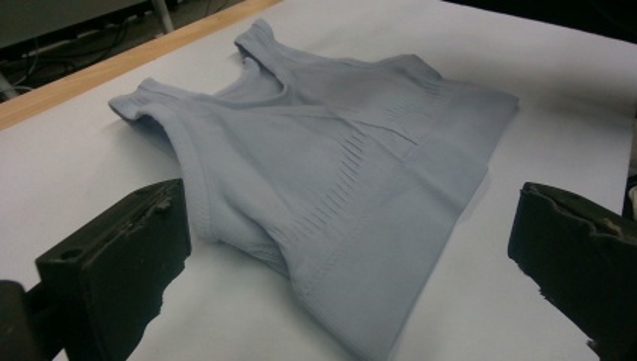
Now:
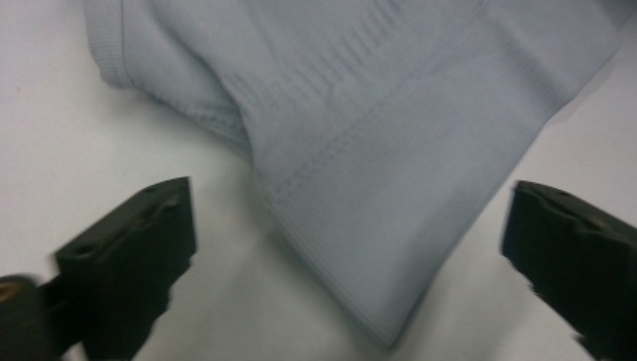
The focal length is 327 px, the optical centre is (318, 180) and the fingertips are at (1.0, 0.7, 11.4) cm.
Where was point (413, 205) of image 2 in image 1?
[383, 286]
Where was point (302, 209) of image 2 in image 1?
[319, 297]
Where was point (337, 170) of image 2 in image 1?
[336, 272]
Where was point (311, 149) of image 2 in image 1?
[320, 262]
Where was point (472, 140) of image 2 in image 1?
[412, 241]
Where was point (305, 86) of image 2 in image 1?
[311, 226]
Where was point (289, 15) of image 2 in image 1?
[296, 186]
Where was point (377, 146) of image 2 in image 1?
[356, 253]
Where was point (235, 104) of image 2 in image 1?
[274, 242]
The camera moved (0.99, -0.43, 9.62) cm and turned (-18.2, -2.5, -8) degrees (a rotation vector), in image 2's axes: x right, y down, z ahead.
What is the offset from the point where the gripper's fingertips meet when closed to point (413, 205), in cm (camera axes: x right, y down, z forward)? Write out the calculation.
Match in image 1: (383, 286)
Lens distortion: small
Corrected for the turn = (383, 286) rotated by (18.2, 2.5, 8) degrees = (386, 188)
Shift in x = 386 - 413 = -27 px
Pixels from centre = 386 - 318 = 68 px
Depth = (focal length * move right - pixels from centre * move ahead) / shift = (327 * 0.99 - 68 * 9.62) / (-27) = (323.73 - 654.16) / (-27) = -330.43 / (-27) = 12.2 cm
Right of the camera = (x - centre x) * depth / focal length = (413 - 318) * 12.2 / 327 = 3.5 cm
Down from the camera = (y - centre y) * depth / focal length = (205 - 180) * 12.2 / 327 = 0.9 cm
Offset = (right, down, depth) - fingertips = (3.5, 0.9, 12.2) - (1.0, 0.7, 11.4) = (2.5, 0.2, 0.8) cm
Would the fingertips close on that exact spot? maybe
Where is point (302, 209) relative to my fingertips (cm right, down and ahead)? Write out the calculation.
Match in image 1: (319, 297)
Lens distortion: small
Corrected for the turn = (319, 297) rotated by (18.2, 2.5, 8) degrees = (325, 189)
Shift in x = 325 - 302 = 23 px
Pixels from centre = 325 - 318 = 7 px
Depth = (focal length * move right - pixels from centre * move ahead) / shift = (327 * 0.99 - 7 * 9.62) / 23 = (323.73 - 67.34) / 23 = 256.39 / 23 = 11.1 cm
Right of the camera = (x - centre x) * depth / focal length = (302 - 318) * 11.1 / 327 = -0.5 cm
Down from the camera = (y - centre y) * depth / focal length = (209 - 180) * 11.1 / 327 = 1.0 cm
Offset = (right, down, depth) - fingertips = (-0.5, 1.0, 11.1) - (1.0, 0.7, 11.4) = (-1.5, 0.3, -0.3) cm
Would the fingertips close on that exact spot? yes
